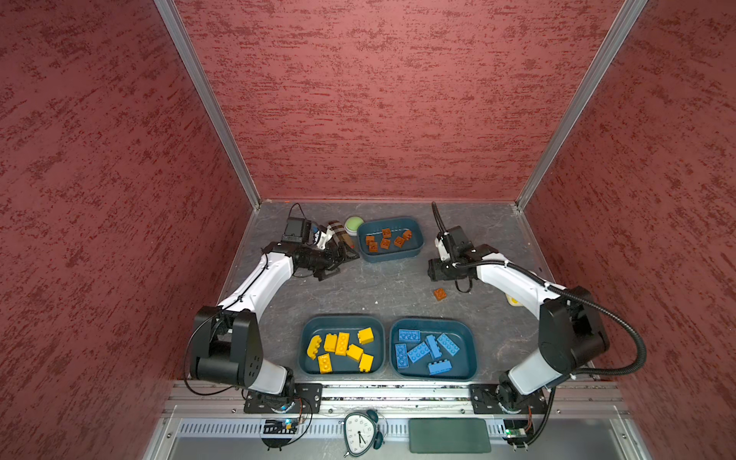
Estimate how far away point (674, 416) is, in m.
0.627
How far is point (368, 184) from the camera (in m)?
1.204
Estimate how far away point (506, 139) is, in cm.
104.4
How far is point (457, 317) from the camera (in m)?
0.909
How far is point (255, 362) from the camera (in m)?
0.467
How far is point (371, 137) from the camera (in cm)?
102.7
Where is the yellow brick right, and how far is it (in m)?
(365, 335), 0.843 m
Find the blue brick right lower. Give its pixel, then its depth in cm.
(444, 339), 85.3 cm
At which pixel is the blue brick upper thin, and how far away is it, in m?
(411, 334), 0.849 m
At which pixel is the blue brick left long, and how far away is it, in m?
(401, 349), 0.844 m
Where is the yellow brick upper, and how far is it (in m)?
(324, 360), 0.805 m
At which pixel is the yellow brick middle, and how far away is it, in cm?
(354, 352), 80.9 cm
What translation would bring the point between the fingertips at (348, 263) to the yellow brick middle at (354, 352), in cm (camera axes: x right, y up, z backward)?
2.3, -25.6, 4.7
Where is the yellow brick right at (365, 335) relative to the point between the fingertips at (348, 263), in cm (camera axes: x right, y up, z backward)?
5.4, -22.0, 1.3
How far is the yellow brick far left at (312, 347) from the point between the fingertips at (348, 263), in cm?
26.6
